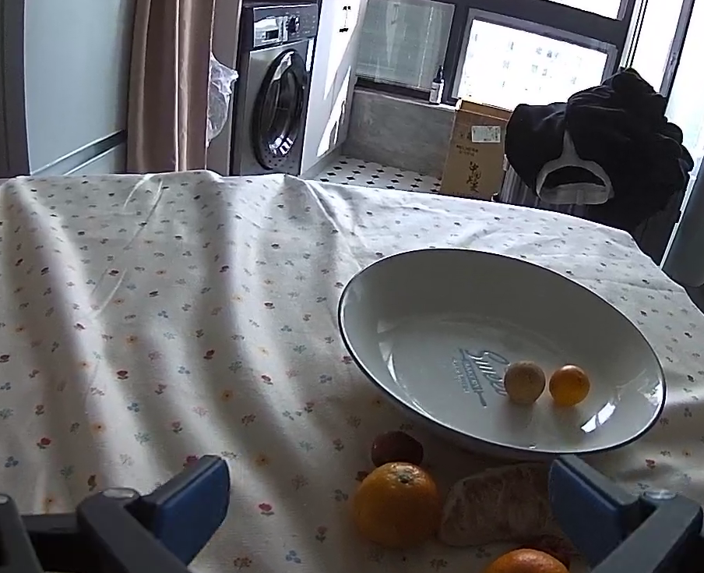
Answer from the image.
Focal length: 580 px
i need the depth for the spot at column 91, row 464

The distance from the camera to the spot at column 91, row 464 is 25.0 centimetres.

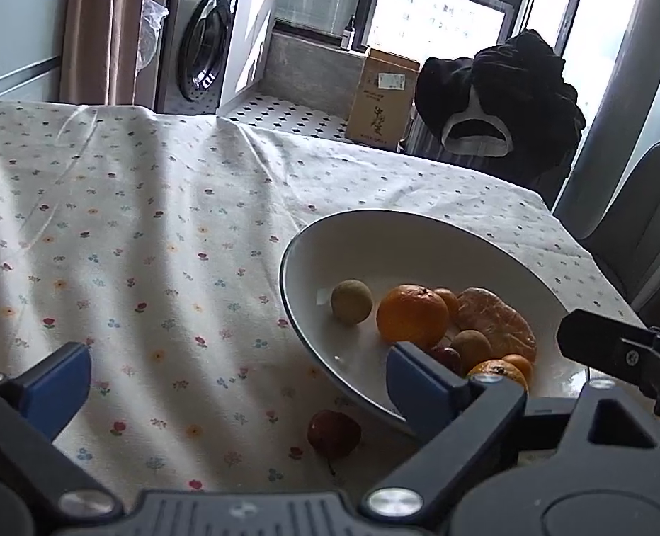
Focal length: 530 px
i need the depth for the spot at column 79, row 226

The distance from the camera to the spot at column 79, row 226 is 33.5 centimetres.

